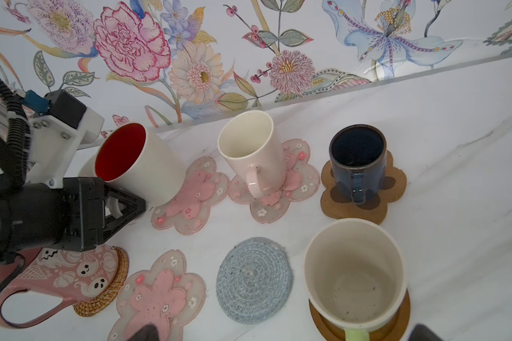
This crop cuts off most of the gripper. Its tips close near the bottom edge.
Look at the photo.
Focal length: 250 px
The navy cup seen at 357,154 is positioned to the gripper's right.
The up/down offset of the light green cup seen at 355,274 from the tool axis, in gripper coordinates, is 0.119 meters down.
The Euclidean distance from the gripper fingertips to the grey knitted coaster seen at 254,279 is 0.251 meters.
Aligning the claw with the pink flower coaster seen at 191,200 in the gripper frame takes 0.155 meters to the left and 0.123 meters down.
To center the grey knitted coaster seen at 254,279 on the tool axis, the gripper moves 0.033 meters to the left and 0.158 meters down.
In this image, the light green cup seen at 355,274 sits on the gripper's right.
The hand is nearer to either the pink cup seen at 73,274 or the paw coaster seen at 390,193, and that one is the paw coaster.
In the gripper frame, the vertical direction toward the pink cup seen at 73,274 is down.
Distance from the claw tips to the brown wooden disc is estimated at 0.219 meters.
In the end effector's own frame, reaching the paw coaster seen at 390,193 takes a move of 0.150 meters to the right, 0.062 meters down and 0.239 meters forward.
